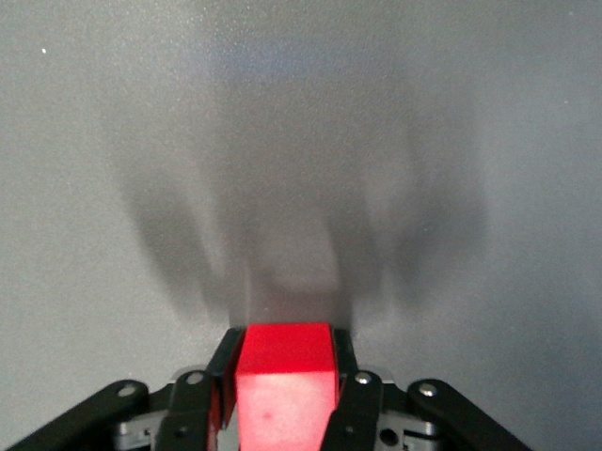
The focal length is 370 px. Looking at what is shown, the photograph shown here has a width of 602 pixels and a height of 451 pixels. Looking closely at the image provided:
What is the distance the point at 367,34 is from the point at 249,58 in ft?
0.15

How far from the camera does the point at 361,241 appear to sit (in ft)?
0.50

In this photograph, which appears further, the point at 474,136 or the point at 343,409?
the point at 474,136

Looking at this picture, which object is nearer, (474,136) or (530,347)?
(474,136)

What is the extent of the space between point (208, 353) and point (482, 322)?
124mm

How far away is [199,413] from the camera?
9.3 cm

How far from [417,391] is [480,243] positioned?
7.5cm

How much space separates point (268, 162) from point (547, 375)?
163mm

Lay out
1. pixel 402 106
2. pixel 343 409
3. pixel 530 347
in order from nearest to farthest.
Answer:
pixel 343 409
pixel 402 106
pixel 530 347

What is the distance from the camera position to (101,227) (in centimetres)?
14.7

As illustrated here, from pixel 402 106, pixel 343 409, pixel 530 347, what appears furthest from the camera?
pixel 530 347

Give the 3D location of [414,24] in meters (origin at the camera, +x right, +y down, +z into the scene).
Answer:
(0.041, -0.075, 0.133)

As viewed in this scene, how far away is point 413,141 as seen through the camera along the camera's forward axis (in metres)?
0.14

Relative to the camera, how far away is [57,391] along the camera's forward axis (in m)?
0.16

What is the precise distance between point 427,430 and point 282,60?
0.426 feet

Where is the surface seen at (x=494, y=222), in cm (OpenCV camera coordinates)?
(8.0, -0.2, 15.2)

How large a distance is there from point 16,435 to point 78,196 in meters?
0.12

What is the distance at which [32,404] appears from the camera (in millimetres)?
164

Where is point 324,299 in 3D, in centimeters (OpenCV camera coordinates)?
(0.9, 3.1, 15.8)

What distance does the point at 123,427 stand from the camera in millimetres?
102

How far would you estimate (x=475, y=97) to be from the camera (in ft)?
0.46

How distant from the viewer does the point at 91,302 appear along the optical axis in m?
0.15

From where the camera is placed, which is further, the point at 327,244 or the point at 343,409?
the point at 327,244
